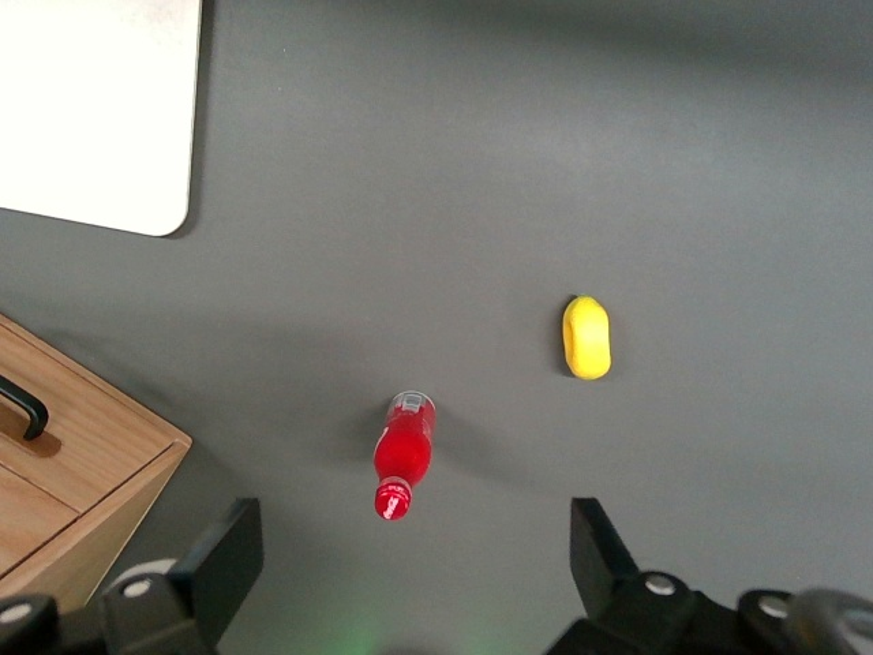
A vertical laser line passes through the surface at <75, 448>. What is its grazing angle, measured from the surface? ~0 deg.
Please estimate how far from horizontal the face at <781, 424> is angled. ~0 deg.
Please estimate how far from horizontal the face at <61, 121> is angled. ~0 deg.
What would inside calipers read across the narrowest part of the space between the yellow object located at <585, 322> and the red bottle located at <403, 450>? ~0.146 m.
